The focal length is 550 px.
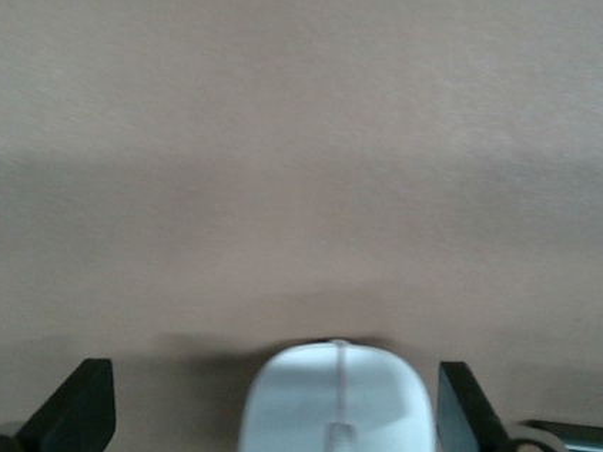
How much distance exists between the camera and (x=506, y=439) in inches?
4.57

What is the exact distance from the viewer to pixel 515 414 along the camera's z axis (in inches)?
7.12

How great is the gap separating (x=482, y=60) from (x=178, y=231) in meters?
0.106

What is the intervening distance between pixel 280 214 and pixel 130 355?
63 mm

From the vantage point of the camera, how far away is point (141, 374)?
6.83 inches

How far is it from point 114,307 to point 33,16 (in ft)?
0.292

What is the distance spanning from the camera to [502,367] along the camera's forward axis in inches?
7.03

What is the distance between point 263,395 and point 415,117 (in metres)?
0.093

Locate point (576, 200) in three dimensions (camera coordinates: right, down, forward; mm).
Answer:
(87, -8, 172)

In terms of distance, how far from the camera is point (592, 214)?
0.567 ft

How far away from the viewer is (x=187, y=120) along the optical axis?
6.44 inches

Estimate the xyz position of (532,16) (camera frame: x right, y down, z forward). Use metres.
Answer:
(0.071, -0.064, 0.164)

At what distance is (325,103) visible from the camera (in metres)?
0.165

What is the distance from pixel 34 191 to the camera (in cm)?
16.4
